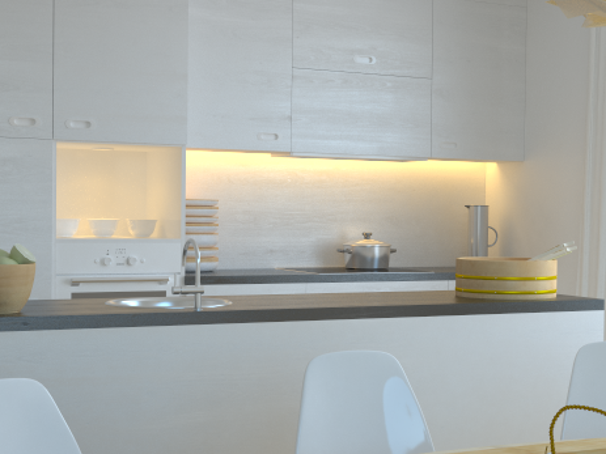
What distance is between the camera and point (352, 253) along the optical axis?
6122 millimetres

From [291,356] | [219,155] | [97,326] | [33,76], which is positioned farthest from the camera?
[219,155]

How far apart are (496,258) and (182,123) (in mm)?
1686

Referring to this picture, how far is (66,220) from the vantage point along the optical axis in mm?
5394

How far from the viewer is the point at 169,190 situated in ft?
18.2

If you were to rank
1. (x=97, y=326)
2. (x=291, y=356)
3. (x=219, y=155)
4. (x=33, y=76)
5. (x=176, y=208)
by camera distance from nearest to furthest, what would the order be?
(x=97, y=326), (x=291, y=356), (x=33, y=76), (x=176, y=208), (x=219, y=155)

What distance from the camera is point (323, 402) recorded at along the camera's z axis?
2.87 m

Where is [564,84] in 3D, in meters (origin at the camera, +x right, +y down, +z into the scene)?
(1.38, -0.75, 6.02)

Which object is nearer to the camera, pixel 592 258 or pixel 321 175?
pixel 592 258

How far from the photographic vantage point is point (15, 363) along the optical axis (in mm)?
3281

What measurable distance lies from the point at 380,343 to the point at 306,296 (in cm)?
49

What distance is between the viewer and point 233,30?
18.5ft

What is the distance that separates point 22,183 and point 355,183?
197 centimetres

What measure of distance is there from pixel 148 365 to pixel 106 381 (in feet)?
0.42

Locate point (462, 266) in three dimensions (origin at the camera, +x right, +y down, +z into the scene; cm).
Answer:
(58, 14, 419)

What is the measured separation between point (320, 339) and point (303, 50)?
2.47m

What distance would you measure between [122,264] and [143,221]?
0.34 metres

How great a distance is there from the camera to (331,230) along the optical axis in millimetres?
6310

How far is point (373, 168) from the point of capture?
6.41 metres

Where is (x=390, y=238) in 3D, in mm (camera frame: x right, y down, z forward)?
(492, 66, 6461)

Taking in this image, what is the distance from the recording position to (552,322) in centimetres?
402

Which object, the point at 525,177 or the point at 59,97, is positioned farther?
the point at 525,177

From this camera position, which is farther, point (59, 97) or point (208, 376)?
point (59, 97)
